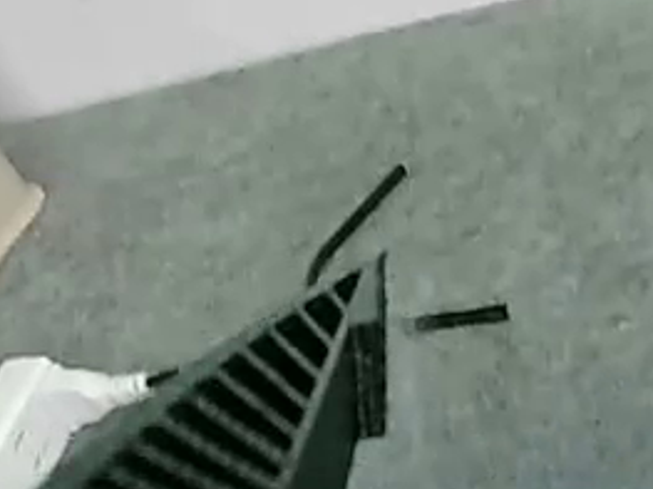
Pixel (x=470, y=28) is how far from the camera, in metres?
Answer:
0.495 m
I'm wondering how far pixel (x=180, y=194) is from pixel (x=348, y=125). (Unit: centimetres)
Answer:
8.0 cm
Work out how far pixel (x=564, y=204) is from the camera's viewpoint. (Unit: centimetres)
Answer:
38.4 cm
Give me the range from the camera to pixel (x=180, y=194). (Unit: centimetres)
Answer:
49.8 cm
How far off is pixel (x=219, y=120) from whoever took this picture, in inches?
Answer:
20.9 in
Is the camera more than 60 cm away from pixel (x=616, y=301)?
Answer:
no
